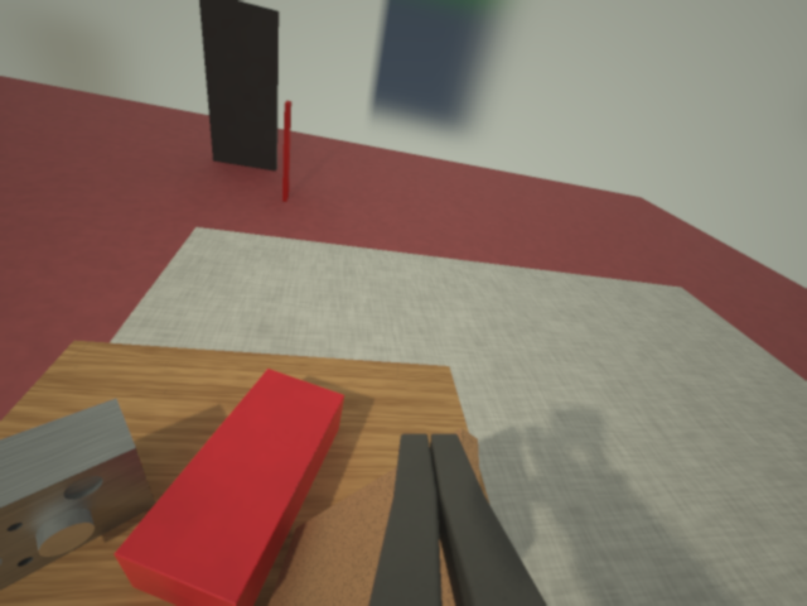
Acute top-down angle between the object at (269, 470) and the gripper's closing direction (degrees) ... 75
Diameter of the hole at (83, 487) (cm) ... 2.2
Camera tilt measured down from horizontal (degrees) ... 34
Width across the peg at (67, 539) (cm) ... 3.0
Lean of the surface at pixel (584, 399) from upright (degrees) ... 90
